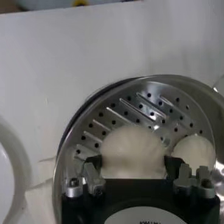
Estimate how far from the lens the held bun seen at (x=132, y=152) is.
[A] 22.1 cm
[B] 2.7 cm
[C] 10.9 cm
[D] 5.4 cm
[A] 22.1 cm
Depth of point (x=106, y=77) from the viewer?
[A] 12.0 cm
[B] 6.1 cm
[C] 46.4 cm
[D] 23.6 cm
[C] 46.4 cm
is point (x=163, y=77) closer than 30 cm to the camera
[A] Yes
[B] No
[A] Yes
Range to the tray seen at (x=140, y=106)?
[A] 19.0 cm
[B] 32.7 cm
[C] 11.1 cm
[B] 32.7 cm
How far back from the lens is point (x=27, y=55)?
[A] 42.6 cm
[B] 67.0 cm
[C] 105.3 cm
[A] 42.6 cm
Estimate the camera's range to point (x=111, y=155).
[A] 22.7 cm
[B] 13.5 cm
[A] 22.7 cm
